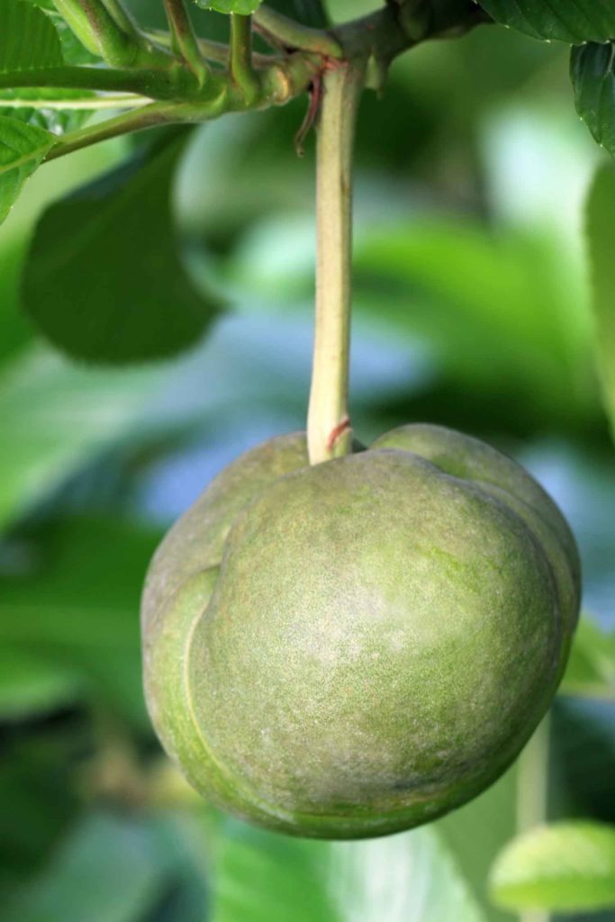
1. depth of the green fruit located at <357, 631>
Tell me briefly.
0.401 metres, roughly.
2. Which of the thick stem located at <333, 265> and the green leaf located at <117, 267> is at the front, depth-wise? Answer in a sentence.
That would be the thick stem.
3. The spot at pixel <158, 228> or the spot at pixel <270, 589>: which one is farther away from the camera? Answer in a sentence.
The spot at pixel <158, 228> is the farther one.
4. Compute the depth of the spot at pixel <76, 242> in camera coordinates. Tell me briefly.
0.567 metres.
5. Please tell me the depth of the spot at pixel <93, 331> as seen from the camera. Tell me briefly.
0.594 metres or so.
6. What's the straight distance from the spot at pixel <93, 331> over to the thick stem located at <333, 265>? Tell me briefly.
Roughly 0.179 metres in a straight line.
7. How far is the green fruit located at <357, 631> from the spot at pixel <270, 589>? Answer in a sentence.
I'd say 0.022 metres.
